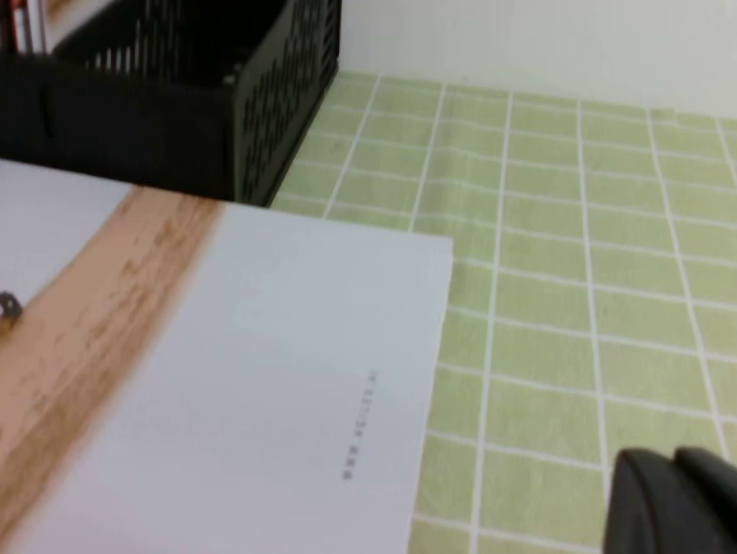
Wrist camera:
Along the viewing direction, how far away is the point at (x=503, y=128)?
approx. 54.3cm
Answer this for the image: the point at (x=624, y=174) closer to the camera than the point at (x=491, y=373)? (yes/no)
no
Camera-to-point at (x=562, y=95) range?
approx. 59.2cm
please estimate depth for the point at (x=366, y=17)
approx. 57.3cm
